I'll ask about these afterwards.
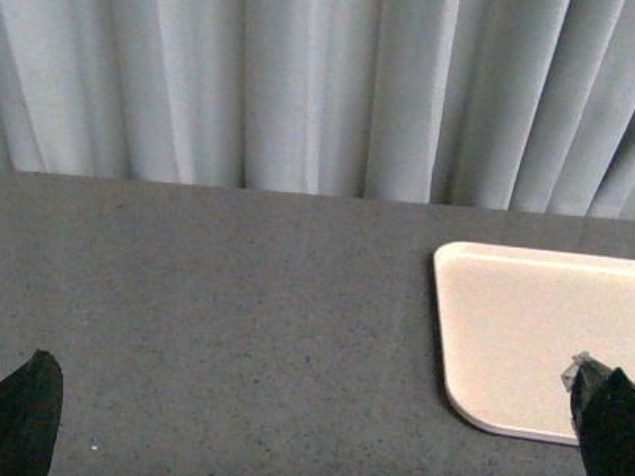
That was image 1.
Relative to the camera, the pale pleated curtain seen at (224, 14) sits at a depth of 620mm.
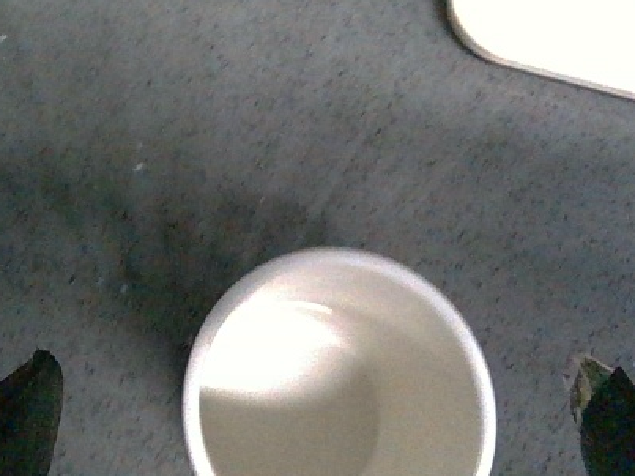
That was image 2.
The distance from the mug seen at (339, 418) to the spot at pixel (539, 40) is 226mm.
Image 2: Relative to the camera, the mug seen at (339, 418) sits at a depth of 252mm.
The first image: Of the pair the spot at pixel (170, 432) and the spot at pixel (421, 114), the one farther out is the spot at pixel (421, 114).
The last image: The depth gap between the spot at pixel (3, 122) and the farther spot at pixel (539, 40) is 80mm.
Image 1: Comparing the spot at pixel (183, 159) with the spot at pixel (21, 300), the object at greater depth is the spot at pixel (183, 159).
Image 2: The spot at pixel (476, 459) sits 191mm from the camera.
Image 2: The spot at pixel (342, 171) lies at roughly 291mm from the camera.
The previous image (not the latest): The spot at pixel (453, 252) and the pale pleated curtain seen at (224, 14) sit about 321mm from each other.
